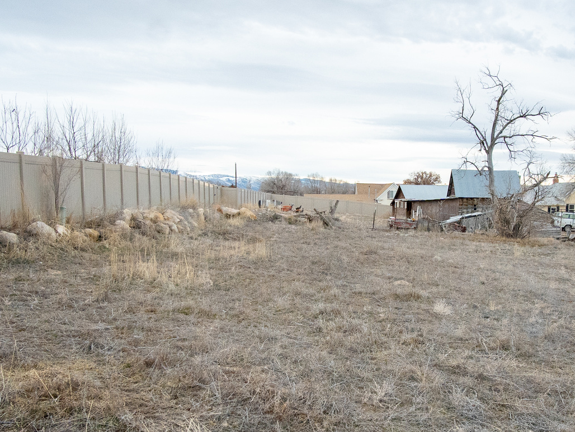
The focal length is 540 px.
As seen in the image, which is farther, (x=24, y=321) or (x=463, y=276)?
(x=463, y=276)

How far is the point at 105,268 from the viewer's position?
37.1ft

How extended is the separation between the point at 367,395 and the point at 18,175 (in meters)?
13.1

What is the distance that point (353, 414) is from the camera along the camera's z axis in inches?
174

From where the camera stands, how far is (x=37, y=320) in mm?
7039

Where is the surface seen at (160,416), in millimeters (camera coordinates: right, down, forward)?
(-986, 1598, 4315)

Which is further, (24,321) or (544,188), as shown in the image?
(544,188)

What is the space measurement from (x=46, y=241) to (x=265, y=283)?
18.0 feet

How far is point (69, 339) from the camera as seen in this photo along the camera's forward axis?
6.32m

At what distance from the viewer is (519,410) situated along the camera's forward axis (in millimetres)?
4488

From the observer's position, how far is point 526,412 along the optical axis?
4449mm

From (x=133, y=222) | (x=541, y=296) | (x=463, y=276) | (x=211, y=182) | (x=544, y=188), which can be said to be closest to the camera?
(x=541, y=296)

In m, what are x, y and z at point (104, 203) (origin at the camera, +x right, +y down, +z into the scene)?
(-6.54, -0.36, 20.91)

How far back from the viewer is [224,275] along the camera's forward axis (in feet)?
38.4

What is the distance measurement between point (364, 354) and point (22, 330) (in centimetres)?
396

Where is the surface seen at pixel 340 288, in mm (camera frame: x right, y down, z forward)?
(1131, 1512, 10828)

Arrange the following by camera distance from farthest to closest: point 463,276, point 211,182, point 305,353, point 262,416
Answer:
1. point 211,182
2. point 463,276
3. point 305,353
4. point 262,416

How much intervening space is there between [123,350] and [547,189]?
3095 centimetres

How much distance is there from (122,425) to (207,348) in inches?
80.1

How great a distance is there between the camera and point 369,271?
13678 mm

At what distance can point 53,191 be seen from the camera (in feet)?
54.9

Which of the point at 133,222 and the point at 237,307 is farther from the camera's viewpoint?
the point at 133,222

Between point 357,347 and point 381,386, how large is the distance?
1.50 meters
